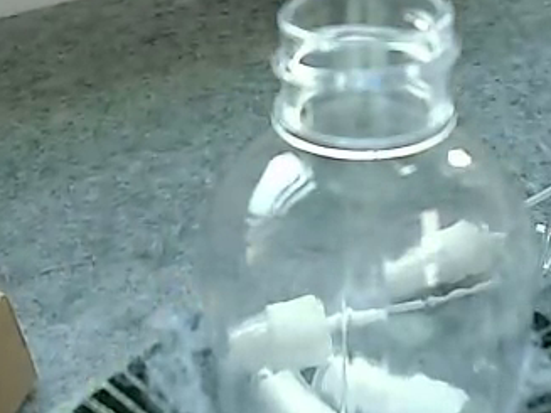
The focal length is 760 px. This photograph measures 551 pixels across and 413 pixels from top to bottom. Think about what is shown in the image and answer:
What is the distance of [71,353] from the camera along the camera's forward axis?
242mm

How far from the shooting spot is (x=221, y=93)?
34.8cm

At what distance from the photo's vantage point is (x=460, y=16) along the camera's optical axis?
0.38 meters

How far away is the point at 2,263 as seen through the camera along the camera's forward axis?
0.27 meters

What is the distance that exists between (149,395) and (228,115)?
0.23 m

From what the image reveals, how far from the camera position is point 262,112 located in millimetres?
335

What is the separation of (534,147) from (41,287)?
196 millimetres

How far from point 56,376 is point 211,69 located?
178 mm

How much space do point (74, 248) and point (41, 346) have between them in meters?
0.04

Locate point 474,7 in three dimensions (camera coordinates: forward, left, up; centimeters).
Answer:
(38.9, -10.0, 10.0)

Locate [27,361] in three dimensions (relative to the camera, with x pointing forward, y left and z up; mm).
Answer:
(223, 74, -46)

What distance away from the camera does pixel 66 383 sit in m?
0.23

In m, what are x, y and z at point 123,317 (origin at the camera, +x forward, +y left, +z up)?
(0.252, 0.051, -0.037)

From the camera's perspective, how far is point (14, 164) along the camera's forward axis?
0.32m

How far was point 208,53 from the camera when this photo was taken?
37.4cm

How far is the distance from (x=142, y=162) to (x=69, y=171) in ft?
0.10

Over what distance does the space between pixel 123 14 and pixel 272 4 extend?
8.0cm

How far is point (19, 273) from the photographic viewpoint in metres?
0.27
